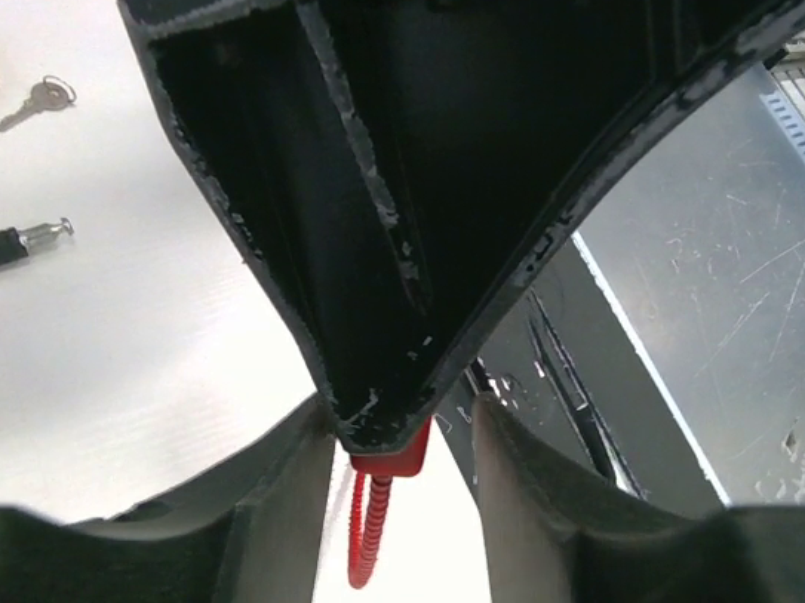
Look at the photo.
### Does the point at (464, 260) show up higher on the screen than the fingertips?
Yes.

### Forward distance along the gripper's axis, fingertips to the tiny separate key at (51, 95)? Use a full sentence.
Along the tool axis, the tiny separate key at (51, 95) sits beyond the tool tip by 232 mm.

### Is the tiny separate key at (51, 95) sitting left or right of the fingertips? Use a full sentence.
The tiny separate key at (51, 95) is positioned to the gripper's left.

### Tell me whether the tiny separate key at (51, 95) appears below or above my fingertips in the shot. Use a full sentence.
The tiny separate key at (51, 95) appears above the fingertips in the shot.

